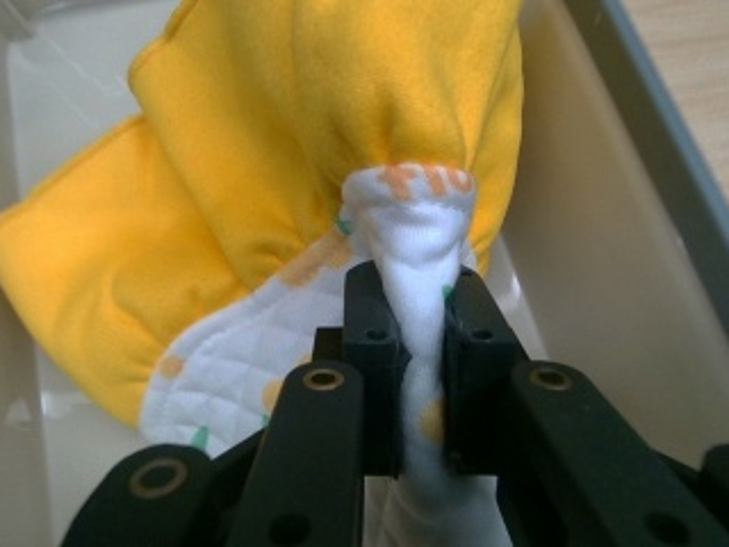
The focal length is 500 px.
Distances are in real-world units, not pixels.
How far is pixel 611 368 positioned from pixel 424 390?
0.290ft

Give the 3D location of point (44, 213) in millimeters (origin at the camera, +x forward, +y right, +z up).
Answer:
(138, -91, 17)

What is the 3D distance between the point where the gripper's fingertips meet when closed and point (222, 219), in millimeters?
48

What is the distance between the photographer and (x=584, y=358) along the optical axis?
15.8 cm

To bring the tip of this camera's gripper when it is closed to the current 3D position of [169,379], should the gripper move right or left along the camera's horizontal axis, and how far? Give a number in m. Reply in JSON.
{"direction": "left", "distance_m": 0.054}

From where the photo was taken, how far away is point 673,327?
0.119m

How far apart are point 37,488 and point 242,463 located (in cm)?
13.1

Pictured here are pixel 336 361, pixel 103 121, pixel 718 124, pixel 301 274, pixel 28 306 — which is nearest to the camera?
pixel 336 361

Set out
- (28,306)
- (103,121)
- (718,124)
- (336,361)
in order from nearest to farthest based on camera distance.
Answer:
(336,361)
(28,306)
(103,121)
(718,124)

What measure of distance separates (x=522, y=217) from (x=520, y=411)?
115 millimetres

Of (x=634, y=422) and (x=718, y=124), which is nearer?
(x=634, y=422)

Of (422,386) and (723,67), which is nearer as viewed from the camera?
(422,386)

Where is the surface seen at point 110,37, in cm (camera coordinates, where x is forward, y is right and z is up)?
(20.8, -10.8, 10.1)

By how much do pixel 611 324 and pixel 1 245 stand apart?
0.573ft

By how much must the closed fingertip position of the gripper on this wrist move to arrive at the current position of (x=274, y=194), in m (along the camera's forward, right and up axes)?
(0.008, -0.030, 0.027)

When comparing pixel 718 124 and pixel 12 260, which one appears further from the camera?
pixel 718 124

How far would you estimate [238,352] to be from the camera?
0.366 feet

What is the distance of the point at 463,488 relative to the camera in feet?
0.263

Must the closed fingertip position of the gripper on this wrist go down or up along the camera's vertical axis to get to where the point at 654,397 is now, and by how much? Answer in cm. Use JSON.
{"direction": "down", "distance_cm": 2.5}

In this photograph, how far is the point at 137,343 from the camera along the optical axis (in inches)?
4.77

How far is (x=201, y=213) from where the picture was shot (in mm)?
124

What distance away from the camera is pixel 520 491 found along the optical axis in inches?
2.78

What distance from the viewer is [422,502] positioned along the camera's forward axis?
80 mm

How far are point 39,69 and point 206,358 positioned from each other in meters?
0.167

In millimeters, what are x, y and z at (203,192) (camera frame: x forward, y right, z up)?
(122, -40, 20)

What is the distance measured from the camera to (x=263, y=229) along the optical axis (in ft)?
0.395

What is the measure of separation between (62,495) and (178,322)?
8.6cm
